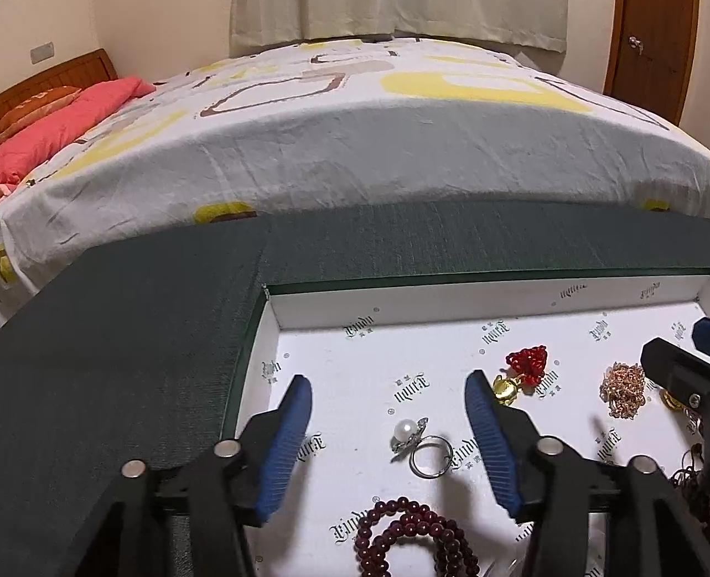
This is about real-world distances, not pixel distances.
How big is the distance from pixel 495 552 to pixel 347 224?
0.274 meters

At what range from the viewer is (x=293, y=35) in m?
1.267

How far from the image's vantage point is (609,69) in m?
1.235

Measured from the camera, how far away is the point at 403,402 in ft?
0.514

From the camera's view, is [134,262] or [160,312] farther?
[134,262]

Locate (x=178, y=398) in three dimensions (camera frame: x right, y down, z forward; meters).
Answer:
(-0.107, 0.064, 0.176)

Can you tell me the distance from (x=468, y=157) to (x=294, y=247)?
0.649ft

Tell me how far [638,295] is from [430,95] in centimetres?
27.4

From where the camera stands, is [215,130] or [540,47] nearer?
[215,130]

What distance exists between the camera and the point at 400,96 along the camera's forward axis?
31.6cm

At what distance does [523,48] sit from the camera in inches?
49.64

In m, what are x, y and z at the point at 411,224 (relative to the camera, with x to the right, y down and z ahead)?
(0.051, -0.058, 0.298)

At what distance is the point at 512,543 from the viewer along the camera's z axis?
0.325 feet

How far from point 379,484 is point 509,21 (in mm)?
1842

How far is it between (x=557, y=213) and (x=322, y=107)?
26.6 centimetres

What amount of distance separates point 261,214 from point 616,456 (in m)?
0.366

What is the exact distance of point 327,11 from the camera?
115.9cm

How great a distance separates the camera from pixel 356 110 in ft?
1.016

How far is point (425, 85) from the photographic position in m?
0.358

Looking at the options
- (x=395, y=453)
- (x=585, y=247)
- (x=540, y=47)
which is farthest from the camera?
(x=540, y=47)

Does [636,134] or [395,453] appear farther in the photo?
[636,134]

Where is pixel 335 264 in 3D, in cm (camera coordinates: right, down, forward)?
(-1.5, -1.9, 26.5)

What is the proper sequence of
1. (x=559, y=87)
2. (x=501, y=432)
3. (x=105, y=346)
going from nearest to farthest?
(x=501, y=432) < (x=105, y=346) < (x=559, y=87)
